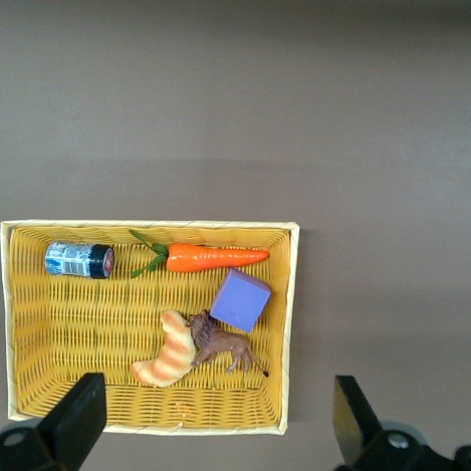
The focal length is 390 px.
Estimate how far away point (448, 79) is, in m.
0.55
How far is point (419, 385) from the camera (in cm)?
58.8
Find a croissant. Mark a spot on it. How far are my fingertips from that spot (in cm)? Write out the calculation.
Where the fingertips would meet: pixel (224, 384), depth: about 16.4 cm
Croissant: pixel (163, 371), depth: about 55.0 cm
Forward = object depth - fingertip depth = 55.0 - 16.4 = 38.6 cm
Right of the fingertips: about -11.2 cm
Down from the fingertips: about 12.3 cm
Straight-line distance = sqrt(forward^2 + right^2 + down^2) = sqrt(38.6^2 + (-11.2)^2 + 12.3^2) = 42.0 cm
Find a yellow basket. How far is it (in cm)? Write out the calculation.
Location: (71, 325)
Opposite edges: (6, 326), (290, 328)
Span in the image = sqrt((290 - 6)^2 + (328 - 326)^2) = 284 px
True span: about 38.1 cm
Depth = focal length * true span / span in the image = 390 * 38.1 / 284 = 52.3 cm
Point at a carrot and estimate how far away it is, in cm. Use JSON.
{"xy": [185, 258], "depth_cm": 53.3}
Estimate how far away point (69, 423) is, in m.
0.12
